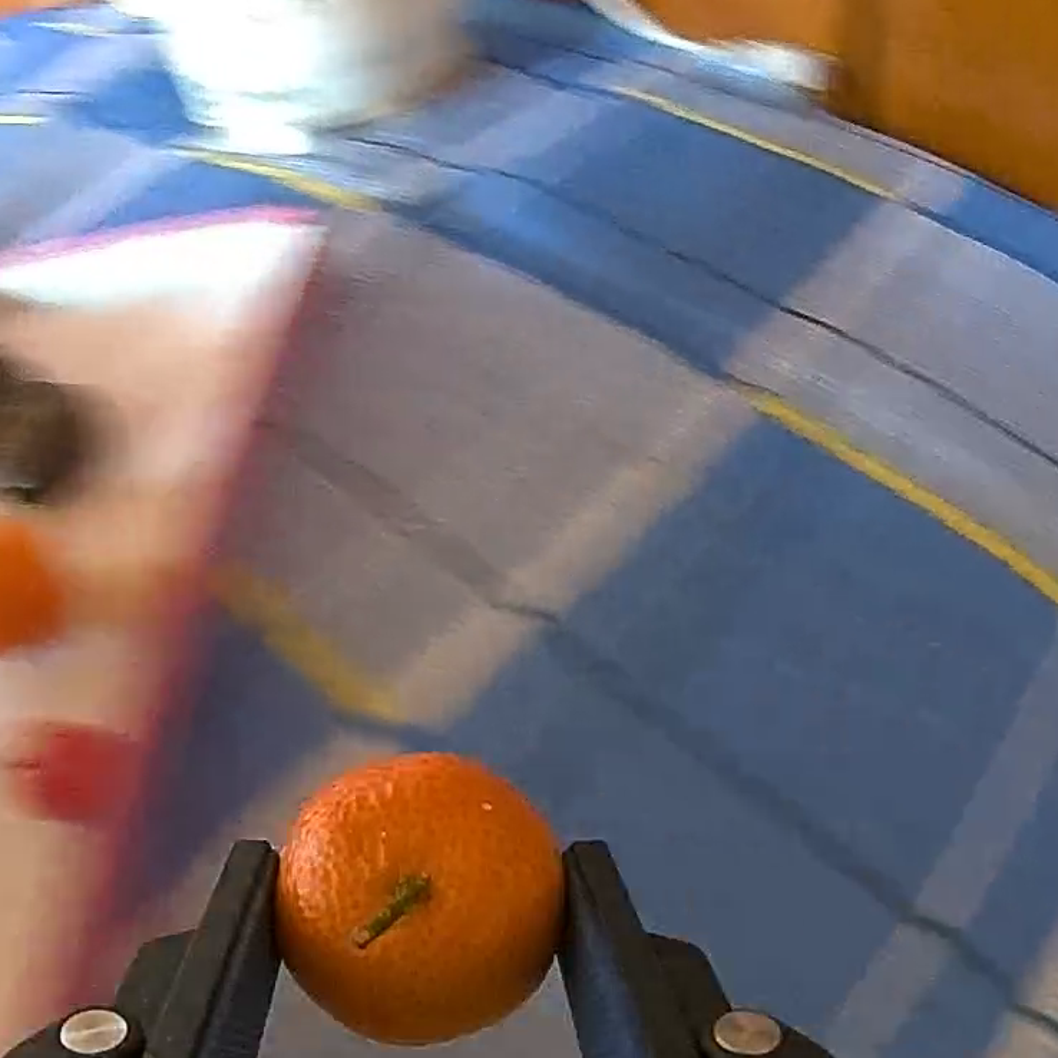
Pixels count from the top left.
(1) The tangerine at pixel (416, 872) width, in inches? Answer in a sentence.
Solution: Width-wise, the tangerine at pixel (416, 872) comes in at 1.4 in.
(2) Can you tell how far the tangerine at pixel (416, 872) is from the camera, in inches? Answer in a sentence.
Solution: The tangerine at pixel (416, 872) sits 4.0 in from the camera.
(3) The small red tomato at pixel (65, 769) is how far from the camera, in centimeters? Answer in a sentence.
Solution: In this image, the depth of the small red tomato at pixel (65, 769) is roughly 20.3 cm.
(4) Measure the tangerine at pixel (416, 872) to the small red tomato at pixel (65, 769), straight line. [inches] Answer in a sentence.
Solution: Measured in 3D, the distance from the tangerine at pixel (416, 872) to the small red tomato at pixel (65, 769) is 5.2 in.
